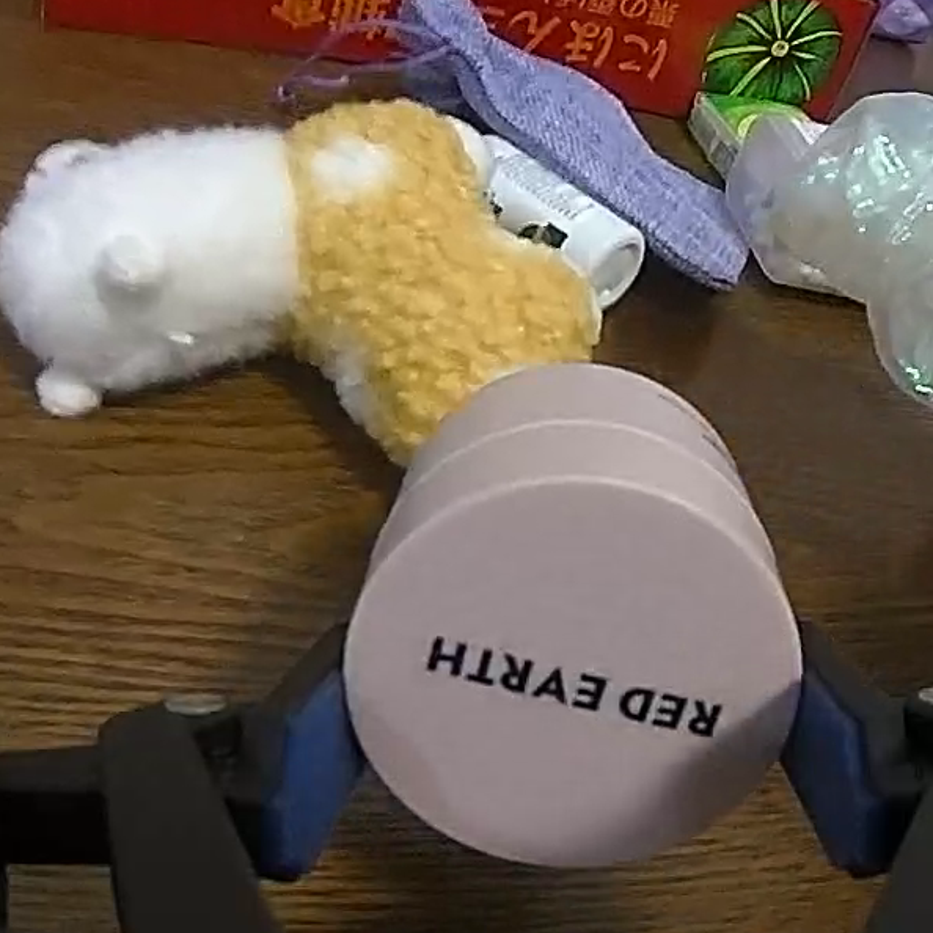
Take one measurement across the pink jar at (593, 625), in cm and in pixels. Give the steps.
Real span ≈ 4.9 cm
Edge pixels: (371, 553), (798, 692)
Span in the image = √((798 − 371)² + (692 − 553)²) = 449 px
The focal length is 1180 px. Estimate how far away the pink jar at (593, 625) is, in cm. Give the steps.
Distance = focal length × real span ÷ span in the image = 1180 × 4.9 ÷ 449 = 12.9 cm
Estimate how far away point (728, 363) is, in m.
0.336
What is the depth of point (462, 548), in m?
0.119
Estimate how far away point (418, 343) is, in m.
0.232
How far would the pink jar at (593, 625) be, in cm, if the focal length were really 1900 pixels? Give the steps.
Distance = focal length × real span ÷ span in the image = 1900 × 4.9 ÷ 449 = 20.7 cm
